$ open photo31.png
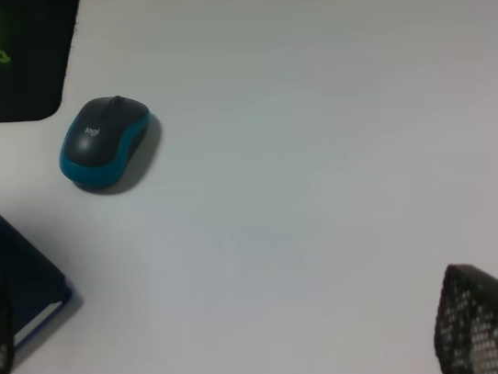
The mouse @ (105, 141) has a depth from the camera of 43.0 cm.
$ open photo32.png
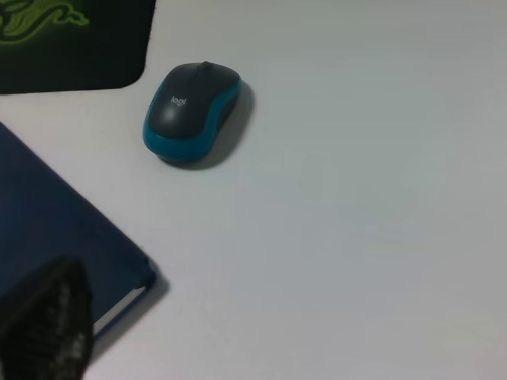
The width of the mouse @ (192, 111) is 5.4 cm.
